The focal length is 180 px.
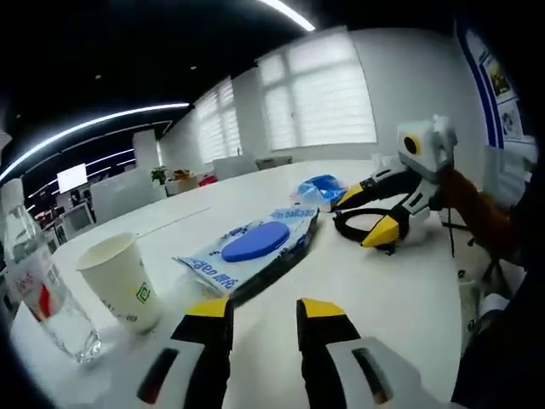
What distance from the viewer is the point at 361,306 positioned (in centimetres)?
12.6

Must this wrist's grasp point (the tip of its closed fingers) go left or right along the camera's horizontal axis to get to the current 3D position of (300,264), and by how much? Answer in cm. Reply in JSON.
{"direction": "right", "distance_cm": 3.8}

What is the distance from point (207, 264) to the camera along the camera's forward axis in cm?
18.9

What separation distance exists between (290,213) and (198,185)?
305.6 centimetres

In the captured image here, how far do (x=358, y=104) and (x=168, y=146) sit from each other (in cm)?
609.9

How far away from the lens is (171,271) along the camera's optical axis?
0.22 metres

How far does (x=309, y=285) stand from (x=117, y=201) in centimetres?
120.3

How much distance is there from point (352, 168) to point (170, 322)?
40.04 inches

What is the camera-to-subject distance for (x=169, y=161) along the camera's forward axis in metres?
5.59

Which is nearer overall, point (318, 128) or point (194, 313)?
point (194, 313)

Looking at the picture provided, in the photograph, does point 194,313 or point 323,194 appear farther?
point 323,194

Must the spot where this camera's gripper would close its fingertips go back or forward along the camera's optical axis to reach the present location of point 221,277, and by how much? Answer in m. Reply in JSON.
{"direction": "forward", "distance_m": 0.046}

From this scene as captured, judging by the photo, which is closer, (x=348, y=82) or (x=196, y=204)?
(x=196, y=204)

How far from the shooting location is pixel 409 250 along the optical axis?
0.573 ft

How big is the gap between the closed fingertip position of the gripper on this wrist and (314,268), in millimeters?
84

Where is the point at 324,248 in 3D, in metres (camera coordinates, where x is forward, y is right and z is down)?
(0.225, 0.073, 0.041)

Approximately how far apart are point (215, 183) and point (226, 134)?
9.180 feet

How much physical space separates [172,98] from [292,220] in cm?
473.5

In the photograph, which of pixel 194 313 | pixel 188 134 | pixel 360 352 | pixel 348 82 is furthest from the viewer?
pixel 188 134

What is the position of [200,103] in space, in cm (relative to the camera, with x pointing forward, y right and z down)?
(360.8, -170.8, -282.0)

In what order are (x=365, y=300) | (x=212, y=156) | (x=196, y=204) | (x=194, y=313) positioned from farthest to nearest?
(x=212, y=156) > (x=196, y=204) > (x=365, y=300) > (x=194, y=313)

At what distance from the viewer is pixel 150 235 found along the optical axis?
1.215 ft

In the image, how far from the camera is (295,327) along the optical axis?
0.400ft

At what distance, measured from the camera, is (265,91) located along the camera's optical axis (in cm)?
246.8

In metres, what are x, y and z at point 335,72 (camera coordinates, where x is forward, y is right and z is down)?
(1.693, 0.871, -1.901)

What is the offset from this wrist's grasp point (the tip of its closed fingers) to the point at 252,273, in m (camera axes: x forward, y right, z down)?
(0.048, -0.014, 0.006)

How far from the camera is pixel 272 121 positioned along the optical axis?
2.62 meters
